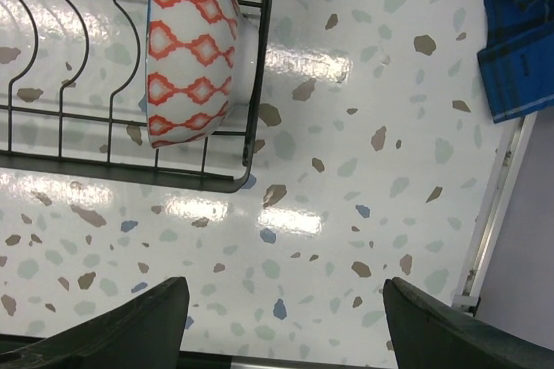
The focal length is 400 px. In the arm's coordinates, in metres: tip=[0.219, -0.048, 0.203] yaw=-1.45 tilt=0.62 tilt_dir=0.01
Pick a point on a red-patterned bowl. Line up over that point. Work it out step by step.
Red-patterned bowl: at (201, 40)
Spot straight below the gripper: (269, 197)
Gap right in the picture ≈ -0.037 m
Gap up in the picture ≈ 0.100 m
Picture right, in the arm's axes = (cos(yaw), sin(yaw)) = (cos(-1.45), sin(-1.45)) = (0.121, -0.993)
Picture up, in the arm's axes = (-sin(yaw), cos(yaw)) = (0.993, 0.121)
Move = gap right · picture right + gap up · picture up = -0.037 · (0.121, -0.993) + 0.100 · (0.993, 0.121) = (0.095, 0.049) m
Target = tip + move = (0.219, -0.048) + (0.095, 0.049) = (0.314, 0.001) m
Length of the move = √(0.095² + 0.049²) = 0.107 m
Lined up before moving (within 0.02 m)? 0.107 ≥ 0.02, so no
